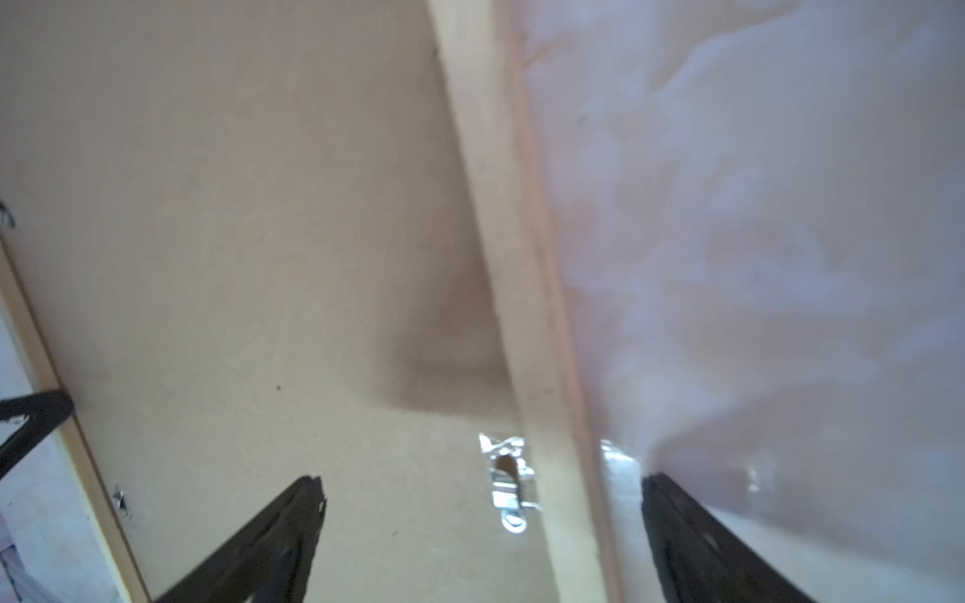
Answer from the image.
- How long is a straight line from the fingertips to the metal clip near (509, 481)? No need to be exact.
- The gap is 1 in.
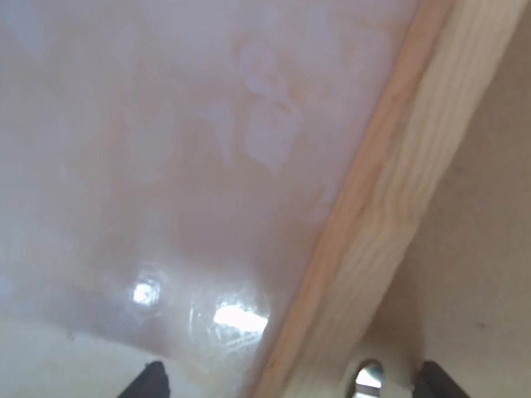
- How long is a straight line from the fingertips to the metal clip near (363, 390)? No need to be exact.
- The gap is 1 in.
